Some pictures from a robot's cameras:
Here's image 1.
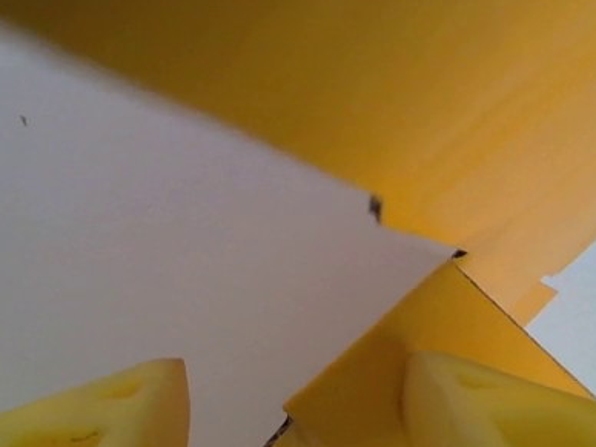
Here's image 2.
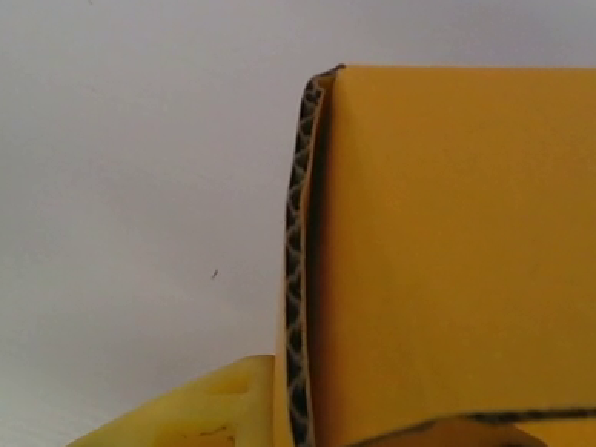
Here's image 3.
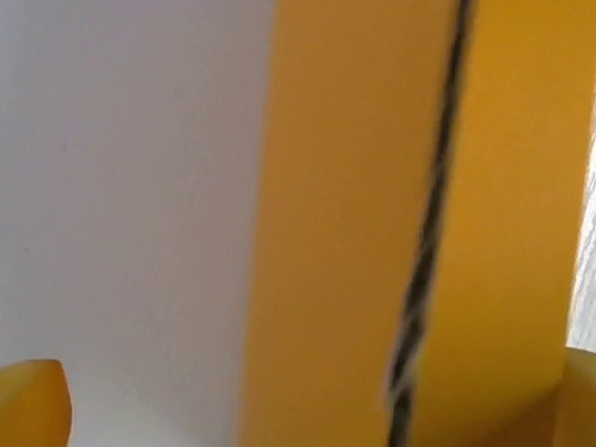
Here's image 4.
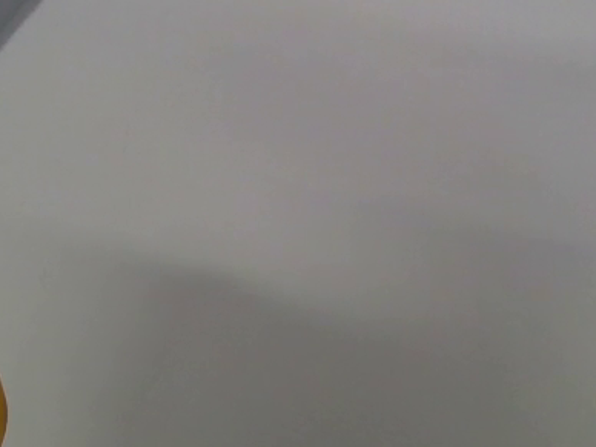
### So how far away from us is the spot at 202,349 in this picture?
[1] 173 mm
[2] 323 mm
[1] 173 mm

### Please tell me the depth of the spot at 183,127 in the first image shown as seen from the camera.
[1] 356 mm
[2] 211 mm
[2] 211 mm

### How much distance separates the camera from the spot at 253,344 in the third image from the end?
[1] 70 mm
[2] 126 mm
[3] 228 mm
[3] 228 mm

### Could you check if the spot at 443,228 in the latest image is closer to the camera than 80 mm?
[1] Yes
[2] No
[2] No

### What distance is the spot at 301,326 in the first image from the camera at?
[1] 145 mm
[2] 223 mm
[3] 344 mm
[2] 223 mm

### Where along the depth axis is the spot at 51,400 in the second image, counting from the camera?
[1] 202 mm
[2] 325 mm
[1] 202 mm

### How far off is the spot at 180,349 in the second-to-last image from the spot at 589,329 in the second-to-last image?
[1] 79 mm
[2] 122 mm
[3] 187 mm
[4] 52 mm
[2] 122 mm

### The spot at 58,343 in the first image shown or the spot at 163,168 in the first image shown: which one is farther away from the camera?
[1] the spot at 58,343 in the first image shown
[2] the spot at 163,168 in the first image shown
[2] the spot at 163,168 in the first image shown

